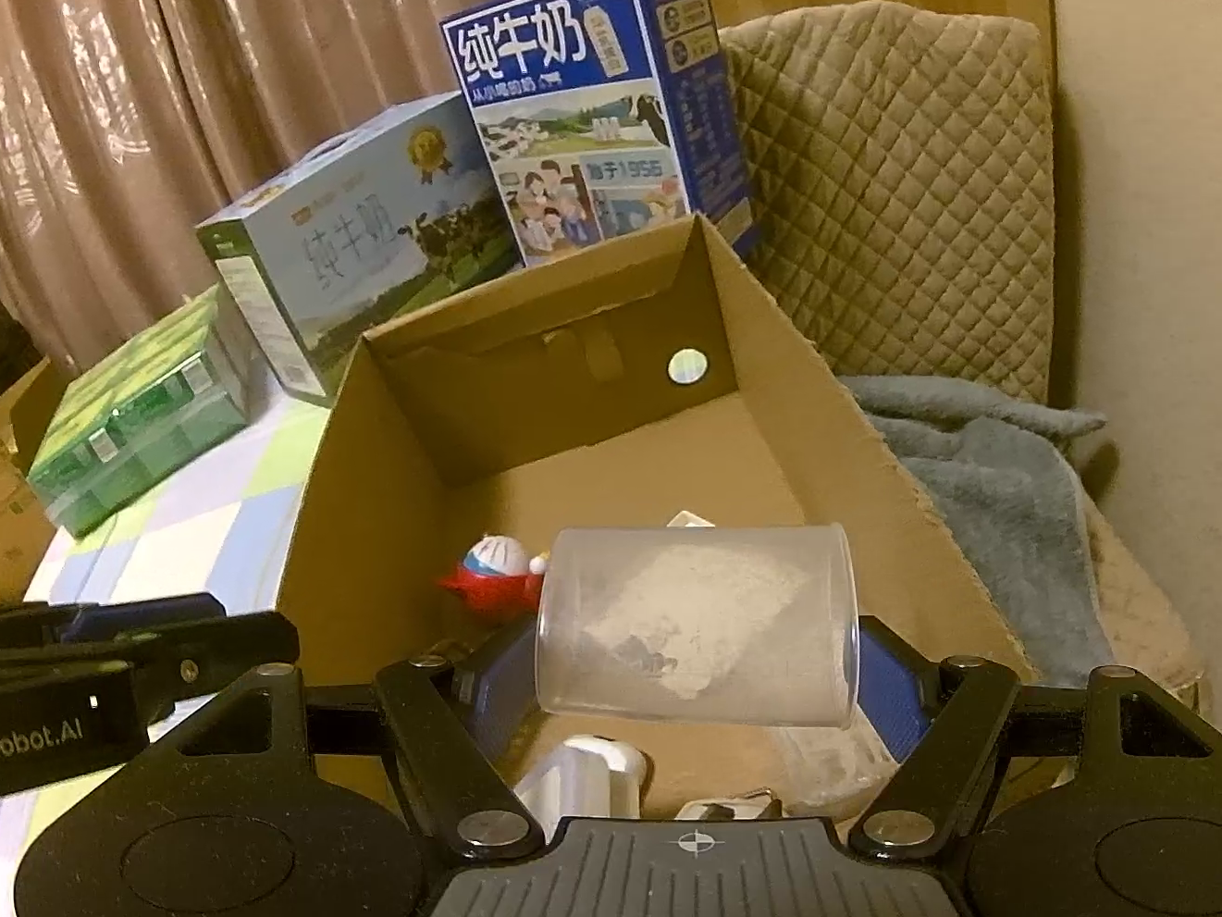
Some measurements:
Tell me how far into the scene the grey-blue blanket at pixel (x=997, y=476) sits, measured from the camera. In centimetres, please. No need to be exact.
64 centimetres
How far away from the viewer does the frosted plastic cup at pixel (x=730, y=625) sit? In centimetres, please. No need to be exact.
13 centimetres
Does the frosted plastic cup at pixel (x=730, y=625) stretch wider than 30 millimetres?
yes
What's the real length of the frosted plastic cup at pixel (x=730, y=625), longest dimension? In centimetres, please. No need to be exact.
6 centimetres
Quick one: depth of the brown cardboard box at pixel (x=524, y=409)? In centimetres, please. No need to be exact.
42 centimetres
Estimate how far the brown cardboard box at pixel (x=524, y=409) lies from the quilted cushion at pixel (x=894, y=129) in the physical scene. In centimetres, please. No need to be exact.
47 centimetres
